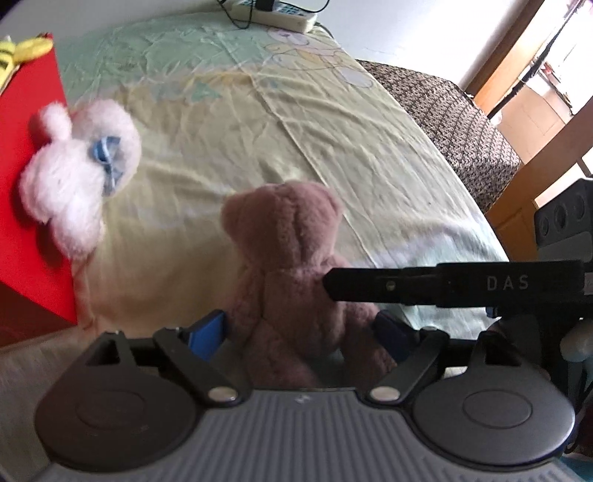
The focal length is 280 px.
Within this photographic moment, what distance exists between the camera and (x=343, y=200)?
0.233 metres

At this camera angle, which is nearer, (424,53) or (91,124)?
(91,124)

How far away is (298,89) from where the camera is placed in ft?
0.977

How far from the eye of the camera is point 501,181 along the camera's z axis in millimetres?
776

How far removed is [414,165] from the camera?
28.8 centimetres

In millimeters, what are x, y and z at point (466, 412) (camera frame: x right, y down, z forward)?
(38, 39, 48)

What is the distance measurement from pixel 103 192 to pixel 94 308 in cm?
7.6

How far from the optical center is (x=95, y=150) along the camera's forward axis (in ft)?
0.408

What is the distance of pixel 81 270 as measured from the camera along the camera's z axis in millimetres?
144

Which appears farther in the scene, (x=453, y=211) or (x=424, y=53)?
(x=424, y=53)

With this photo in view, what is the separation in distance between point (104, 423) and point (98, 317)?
0.133 m

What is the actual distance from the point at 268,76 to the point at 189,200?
0.695 feet

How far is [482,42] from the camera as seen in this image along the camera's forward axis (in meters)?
0.688

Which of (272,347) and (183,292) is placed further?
(183,292)

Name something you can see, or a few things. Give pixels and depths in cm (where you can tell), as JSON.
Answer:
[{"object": "patterned seat", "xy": [463, 121], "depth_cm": 68.9}, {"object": "bedsheet", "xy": [333, 141], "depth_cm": 26.6}, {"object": "power strip", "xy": [274, 15], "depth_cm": 37.0}, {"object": "red box", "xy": [31, 259]}, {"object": "mauve teddy bear", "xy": [292, 282], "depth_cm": 13.2}, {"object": "white plush bunny", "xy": [80, 178], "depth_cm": 11.2}]

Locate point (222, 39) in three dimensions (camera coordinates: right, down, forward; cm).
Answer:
(-13.1, -32.9, 33.0)

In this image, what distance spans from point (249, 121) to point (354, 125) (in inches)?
4.73

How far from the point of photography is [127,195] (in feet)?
0.591
